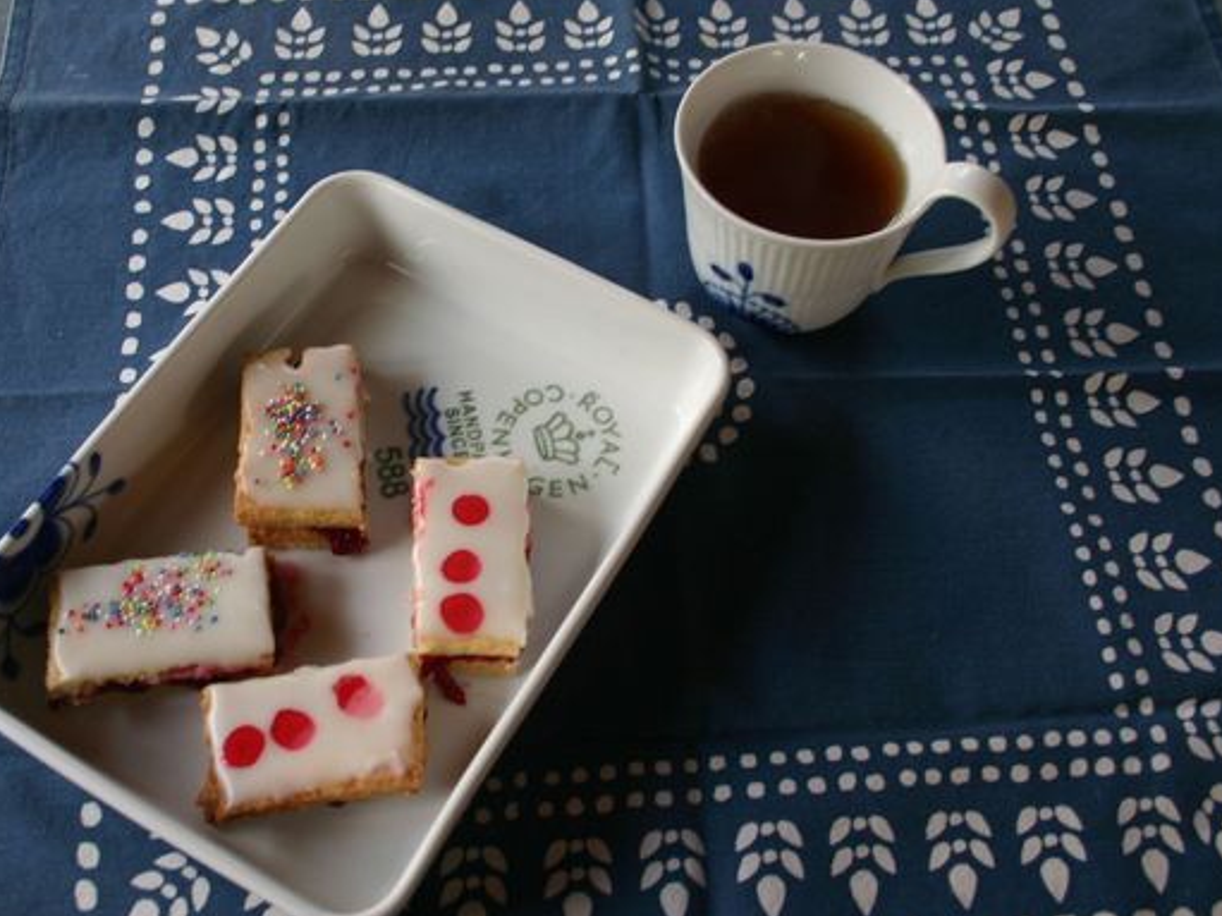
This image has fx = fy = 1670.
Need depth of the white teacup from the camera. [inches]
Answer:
roughly 21.6 inches
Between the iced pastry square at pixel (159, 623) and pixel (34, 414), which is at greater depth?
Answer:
pixel (34, 414)
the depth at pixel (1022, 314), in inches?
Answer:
roughly 24.2 inches
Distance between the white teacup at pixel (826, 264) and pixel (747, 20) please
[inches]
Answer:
roughly 6.8 inches
